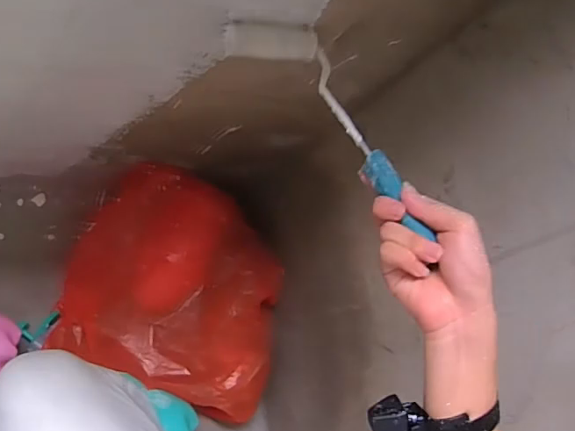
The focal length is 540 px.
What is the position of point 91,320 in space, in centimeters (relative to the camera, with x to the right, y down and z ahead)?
(-29.1, 16.6, 77.4)

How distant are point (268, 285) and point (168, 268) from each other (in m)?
0.170

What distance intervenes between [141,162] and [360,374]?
48.7cm

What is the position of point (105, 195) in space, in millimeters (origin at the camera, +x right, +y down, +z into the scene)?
(-313, -33, 889)

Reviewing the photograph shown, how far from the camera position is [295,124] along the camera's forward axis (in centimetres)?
83.7

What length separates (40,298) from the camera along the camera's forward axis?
2.645 ft

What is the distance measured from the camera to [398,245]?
1.358 ft

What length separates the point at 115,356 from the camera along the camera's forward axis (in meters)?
0.787

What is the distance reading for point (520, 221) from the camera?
610mm

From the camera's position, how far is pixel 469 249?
0.393m

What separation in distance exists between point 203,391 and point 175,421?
0.107m

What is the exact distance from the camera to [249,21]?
52.2 cm

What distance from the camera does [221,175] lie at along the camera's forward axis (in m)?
1.021

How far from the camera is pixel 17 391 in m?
0.508

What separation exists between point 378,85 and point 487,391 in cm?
44.7

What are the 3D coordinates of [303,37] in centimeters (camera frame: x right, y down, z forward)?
(2.3, -18.6, 55.6)
